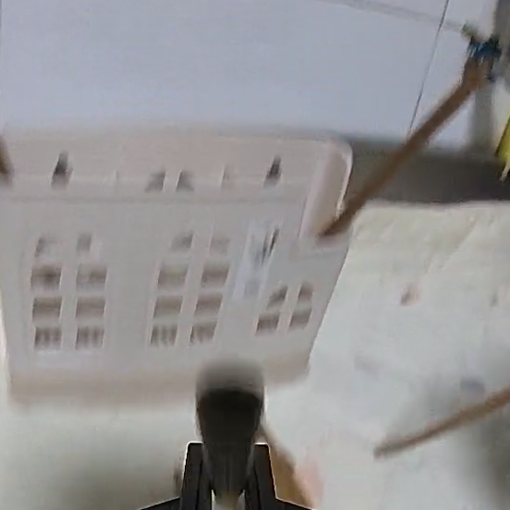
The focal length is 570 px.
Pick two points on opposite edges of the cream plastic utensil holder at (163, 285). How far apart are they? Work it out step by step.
Physical span ≈ 15.4 cm
Opposite edges: (170, 128), (170, 399)
Apparent span = 399 − 128 = 271 px
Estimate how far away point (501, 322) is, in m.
0.469
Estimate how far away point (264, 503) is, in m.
0.100
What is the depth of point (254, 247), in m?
0.280
